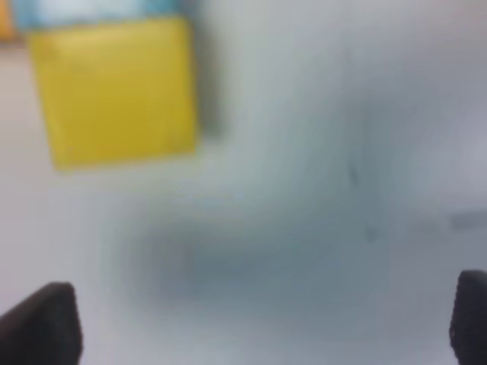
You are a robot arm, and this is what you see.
<question>Which side would I find the yellow block at pixel (117, 83) on relative to my fingers, left or right? Answer in a sentence.</question>
<answer>Measured against the claw, the yellow block at pixel (117, 83) lies left.</answer>
<question>Is the fingertip distance to the blue block at pixel (33, 14) shorter than 0.07 metres?</question>
<answer>no</answer>
<question>Determine the axial distance between the fingertips and the yellow block at pixel (117, 83). Measure in metres. Answer in a sentence.</question>
<answer>Looking down the gripper's axis, the fingertips are behind the yellow block at pixel (117, 83) by 0.027 metres.</answer>
